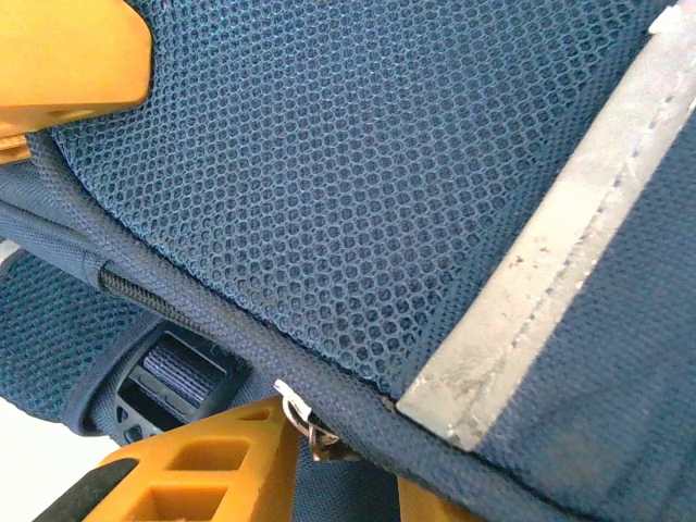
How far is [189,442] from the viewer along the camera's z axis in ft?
0.232

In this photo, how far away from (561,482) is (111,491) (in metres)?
0.059

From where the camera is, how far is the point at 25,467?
16.5 centimetres

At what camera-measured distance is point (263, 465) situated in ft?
0.208

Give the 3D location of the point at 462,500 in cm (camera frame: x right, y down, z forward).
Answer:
(1.4, 3.0, 5.3)

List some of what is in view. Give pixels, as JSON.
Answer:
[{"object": "dark strap buckle", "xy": [164, 375]}]

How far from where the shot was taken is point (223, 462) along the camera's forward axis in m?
0.073

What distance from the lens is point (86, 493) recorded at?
0.185 ft

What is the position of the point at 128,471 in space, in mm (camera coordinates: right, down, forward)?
(-32, 31, 61)

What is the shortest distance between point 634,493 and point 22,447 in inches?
8.14

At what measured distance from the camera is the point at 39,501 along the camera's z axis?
0.162 metres

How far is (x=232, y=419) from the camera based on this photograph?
7.8 centimetres

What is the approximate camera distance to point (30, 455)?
166 millimetres
